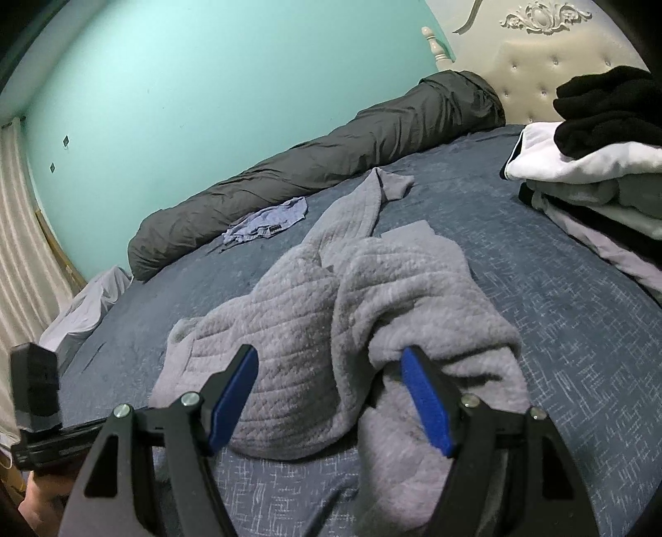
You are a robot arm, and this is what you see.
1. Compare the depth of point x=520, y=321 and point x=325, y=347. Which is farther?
Point x=520, y=321.
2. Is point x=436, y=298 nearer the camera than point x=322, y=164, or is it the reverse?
Point x=436, y=298.
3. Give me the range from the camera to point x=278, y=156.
94.3 cm.
